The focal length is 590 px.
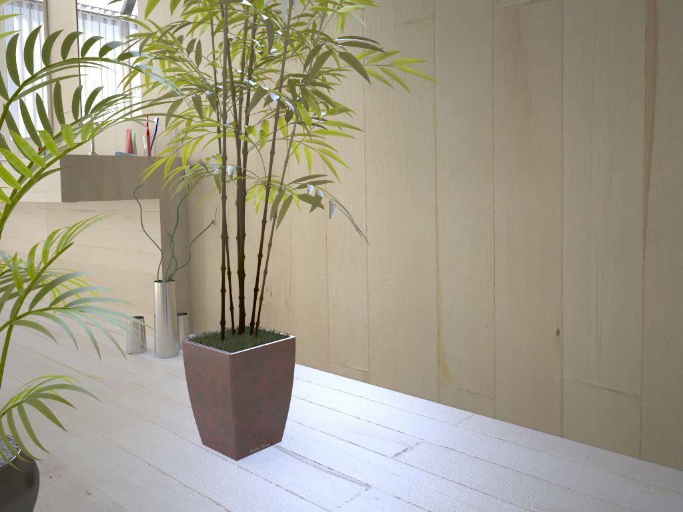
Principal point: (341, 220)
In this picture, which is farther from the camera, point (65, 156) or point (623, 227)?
point (65, 156)

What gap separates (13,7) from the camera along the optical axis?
12.3 feet

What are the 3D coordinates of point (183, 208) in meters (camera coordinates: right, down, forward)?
(-0.68, -0.05, 2.55)

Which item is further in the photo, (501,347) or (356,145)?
(356,145)

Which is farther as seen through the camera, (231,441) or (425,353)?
(425,353)

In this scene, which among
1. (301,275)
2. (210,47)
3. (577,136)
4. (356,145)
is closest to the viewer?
(577,136)

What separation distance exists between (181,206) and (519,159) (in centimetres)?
154

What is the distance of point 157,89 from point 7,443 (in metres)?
2.04

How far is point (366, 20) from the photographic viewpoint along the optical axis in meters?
1.83

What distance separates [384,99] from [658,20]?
2.51 feet

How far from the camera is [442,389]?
1.72m

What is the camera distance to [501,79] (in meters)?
1.54

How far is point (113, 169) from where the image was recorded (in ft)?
7.58

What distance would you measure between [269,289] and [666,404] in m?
1.36

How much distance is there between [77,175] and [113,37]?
105cm

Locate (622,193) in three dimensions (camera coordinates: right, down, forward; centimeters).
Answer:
(64, -6, 135)

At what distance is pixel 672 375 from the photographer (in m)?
1.30

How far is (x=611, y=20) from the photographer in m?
1.34

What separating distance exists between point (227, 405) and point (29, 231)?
266cm

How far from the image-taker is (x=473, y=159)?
5.26 ft

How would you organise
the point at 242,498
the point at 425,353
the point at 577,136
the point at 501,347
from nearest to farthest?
the point at 242,498 → the point at 577,136 → the point at 501,347 → the point at 425,353

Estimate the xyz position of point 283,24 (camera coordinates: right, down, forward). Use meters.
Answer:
(-0.15, -0.51, 1.54)

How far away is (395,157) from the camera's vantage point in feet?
5.85
